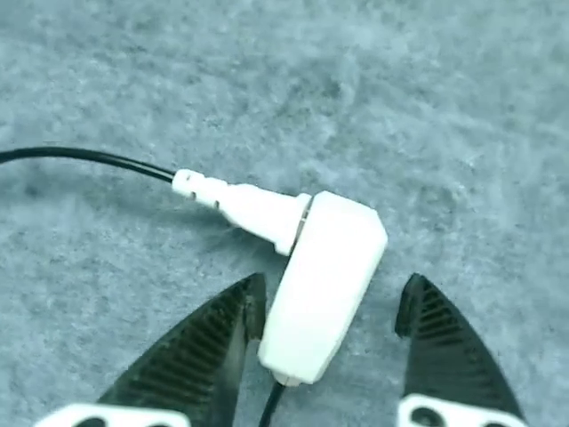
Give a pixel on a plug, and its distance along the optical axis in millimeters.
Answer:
(253,209), 132 millimeters

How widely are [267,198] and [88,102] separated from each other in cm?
9.3

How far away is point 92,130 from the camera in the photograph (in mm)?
167

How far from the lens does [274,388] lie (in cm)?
15.4

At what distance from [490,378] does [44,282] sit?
0.547 feet

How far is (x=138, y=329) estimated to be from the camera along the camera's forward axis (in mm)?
163

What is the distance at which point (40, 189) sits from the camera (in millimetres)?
163

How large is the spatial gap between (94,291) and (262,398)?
81mm

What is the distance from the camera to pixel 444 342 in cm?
9.8

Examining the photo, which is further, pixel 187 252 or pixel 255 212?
pixel 187 252

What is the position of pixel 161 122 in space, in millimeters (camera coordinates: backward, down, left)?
(-165, -37, 55)

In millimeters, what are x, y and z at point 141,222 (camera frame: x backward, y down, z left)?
(-160, 4, 62)

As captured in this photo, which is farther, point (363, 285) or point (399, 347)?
point (399, 347)

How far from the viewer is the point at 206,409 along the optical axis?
0.262 ft

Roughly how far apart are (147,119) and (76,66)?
0.036m

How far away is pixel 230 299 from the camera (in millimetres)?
113

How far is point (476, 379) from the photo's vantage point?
0.087m
